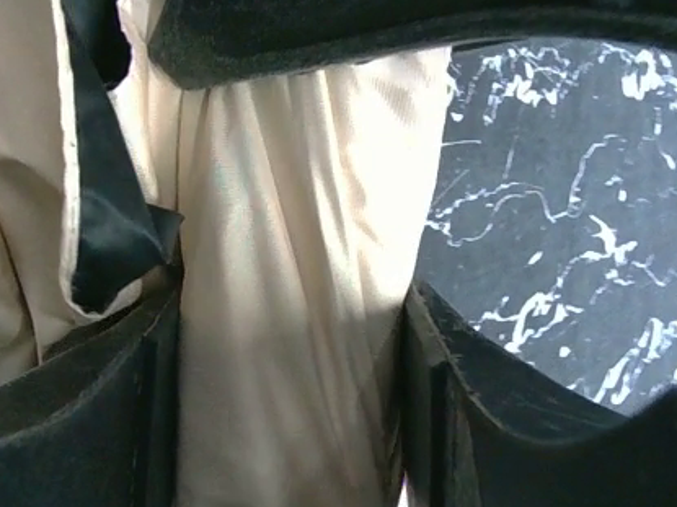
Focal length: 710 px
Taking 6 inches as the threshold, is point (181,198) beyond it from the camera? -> No
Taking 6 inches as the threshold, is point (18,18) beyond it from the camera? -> No
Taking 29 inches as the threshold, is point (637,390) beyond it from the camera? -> No
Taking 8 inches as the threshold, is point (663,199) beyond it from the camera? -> Yes
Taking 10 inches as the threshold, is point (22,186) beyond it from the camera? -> No
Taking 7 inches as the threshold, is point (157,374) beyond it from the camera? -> No
